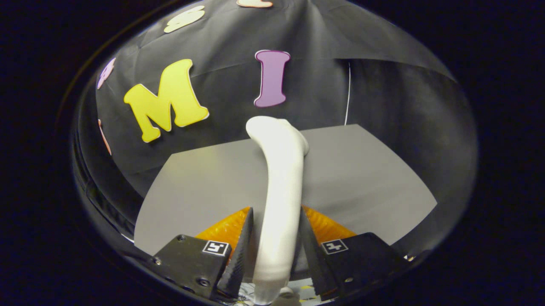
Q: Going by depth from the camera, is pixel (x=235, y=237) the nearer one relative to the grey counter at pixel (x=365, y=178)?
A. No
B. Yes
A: B
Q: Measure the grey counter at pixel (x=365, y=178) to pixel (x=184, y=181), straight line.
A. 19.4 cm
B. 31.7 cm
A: B
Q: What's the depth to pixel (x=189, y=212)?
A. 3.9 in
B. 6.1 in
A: B
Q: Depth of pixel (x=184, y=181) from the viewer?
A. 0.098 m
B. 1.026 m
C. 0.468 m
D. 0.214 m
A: D
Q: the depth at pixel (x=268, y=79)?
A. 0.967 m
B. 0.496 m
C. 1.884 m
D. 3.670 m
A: B
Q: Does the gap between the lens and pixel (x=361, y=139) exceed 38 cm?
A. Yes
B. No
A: B
